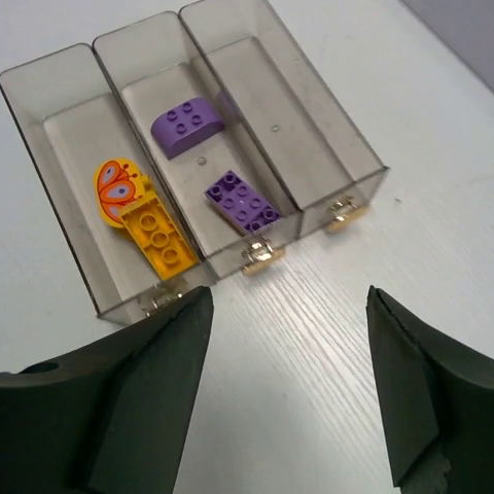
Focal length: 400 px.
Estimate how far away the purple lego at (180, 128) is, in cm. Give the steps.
Real size ≈ 5.9 cm
Edge pixels: (157, 142), (214, 110)
Size in the image = √((214 - 157)² + (142 - 110)²) = 65 px
Depth = focal length × real size / size in the image = 400 × 5.9 / 65 = 36.3 cm
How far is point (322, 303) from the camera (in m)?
0.348
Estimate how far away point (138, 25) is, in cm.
34.5
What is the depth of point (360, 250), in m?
0.364
